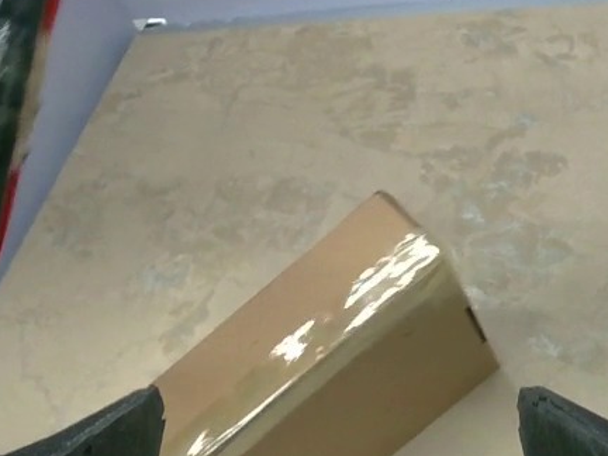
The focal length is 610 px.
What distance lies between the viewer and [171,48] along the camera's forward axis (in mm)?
830

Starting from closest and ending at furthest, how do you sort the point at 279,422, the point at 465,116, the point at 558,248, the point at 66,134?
the point at 279,422, the point at 558,248, the point at 465,116, the point at 66,134

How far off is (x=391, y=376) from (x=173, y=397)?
0.400 ft

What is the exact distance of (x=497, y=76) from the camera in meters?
0.577

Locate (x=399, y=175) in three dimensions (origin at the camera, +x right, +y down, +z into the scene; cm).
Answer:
(8.9, -4.8, 56.8)

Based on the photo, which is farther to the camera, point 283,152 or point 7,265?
point 7,265

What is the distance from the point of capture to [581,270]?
0.448m

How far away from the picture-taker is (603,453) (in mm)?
93

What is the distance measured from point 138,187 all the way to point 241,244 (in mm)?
179

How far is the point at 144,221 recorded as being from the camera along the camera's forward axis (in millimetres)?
684

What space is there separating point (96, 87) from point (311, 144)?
0.380 metres

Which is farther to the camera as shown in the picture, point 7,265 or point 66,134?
point 66,134

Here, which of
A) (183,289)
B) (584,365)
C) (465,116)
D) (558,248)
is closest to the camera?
(584,365)

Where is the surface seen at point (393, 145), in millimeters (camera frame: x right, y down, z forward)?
(86, -78, 588)

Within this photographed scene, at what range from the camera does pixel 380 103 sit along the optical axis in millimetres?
623

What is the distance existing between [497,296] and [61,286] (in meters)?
0.474

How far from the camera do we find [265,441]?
31.5 cm

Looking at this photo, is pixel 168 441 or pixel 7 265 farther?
pixel 7 265

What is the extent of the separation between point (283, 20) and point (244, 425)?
57.6cm

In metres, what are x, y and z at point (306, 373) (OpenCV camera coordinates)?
(0.001, 0.072, 0.298)

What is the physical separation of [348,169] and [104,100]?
0.399 meters

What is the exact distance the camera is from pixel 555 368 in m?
0.420

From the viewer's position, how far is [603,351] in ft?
1.351
